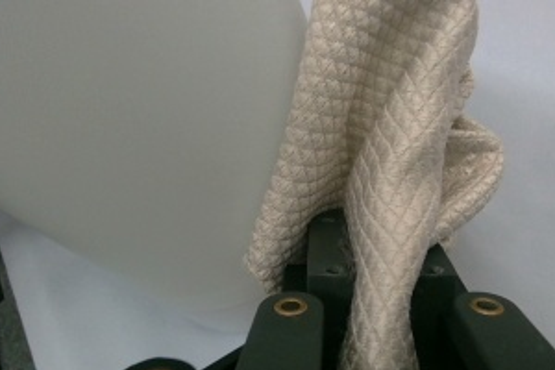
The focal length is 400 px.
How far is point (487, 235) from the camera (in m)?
0.13
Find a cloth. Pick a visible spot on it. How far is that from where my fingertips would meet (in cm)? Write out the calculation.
Where the fingertips would meet: pixel (364, 245), depth ~ 11.2 cm
Cloth: pixel (385, 156), depth ~ 8.2 cm
Ahead = object depth - fingertip depth = 8.2 - 11.2 = -3.0 cm
Right of the fingertips ~ 0.2 cm
Down from the fingertips ~ -2.0 cm
Straight-line distance = sqrt(ahead**2 + right**2 + down**2) = sqrt((-3.0)**2 + 0.2**2 + (-2.0)**2) = 3.6 cm
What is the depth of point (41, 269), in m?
0.18
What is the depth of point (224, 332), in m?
0.13
